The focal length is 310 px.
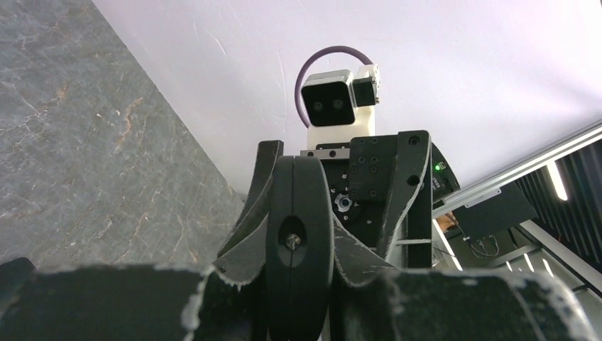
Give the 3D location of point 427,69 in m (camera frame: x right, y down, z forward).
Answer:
(0.295, -0.245, 0.737)

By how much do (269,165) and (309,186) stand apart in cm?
18.9

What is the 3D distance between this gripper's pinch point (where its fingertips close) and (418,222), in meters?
0.102

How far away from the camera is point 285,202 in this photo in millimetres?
62

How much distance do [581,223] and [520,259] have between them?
3.501ft

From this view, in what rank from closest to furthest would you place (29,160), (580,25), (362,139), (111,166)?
(362,139)
(29,160)
(111,166)
(580,25)

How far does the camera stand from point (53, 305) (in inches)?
1.24

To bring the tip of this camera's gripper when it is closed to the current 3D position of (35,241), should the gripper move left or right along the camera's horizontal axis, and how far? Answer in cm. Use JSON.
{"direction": "left", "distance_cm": 28.1}

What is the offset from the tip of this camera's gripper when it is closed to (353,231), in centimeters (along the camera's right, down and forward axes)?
(3.9, 2.8, 9.0)

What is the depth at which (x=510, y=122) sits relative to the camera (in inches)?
30.57

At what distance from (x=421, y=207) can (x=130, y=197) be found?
1.409 feet

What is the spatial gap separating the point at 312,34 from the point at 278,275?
0.740 metres

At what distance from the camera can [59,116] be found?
1.387 feet

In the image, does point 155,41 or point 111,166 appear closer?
point 111,166

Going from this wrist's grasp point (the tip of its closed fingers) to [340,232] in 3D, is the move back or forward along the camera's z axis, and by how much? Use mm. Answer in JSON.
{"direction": "back", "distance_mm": 44}

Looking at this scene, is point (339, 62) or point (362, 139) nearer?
point (362, 139)

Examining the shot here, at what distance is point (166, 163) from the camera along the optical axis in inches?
23.24

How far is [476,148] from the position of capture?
2.643 ft

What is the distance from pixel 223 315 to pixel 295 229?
21mm

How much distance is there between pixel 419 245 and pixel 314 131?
0.131 meters

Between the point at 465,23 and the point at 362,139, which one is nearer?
the point at 362,139

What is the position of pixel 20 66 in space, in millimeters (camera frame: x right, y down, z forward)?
(-385, -140, 408)

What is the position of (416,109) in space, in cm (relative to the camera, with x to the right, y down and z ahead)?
(28.0, -15.6, 77.2)

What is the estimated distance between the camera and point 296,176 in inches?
2.56

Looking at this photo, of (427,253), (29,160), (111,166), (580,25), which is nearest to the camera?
(427,253)

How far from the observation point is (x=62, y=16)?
0.537 metres

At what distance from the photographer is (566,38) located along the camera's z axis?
2.302 feet
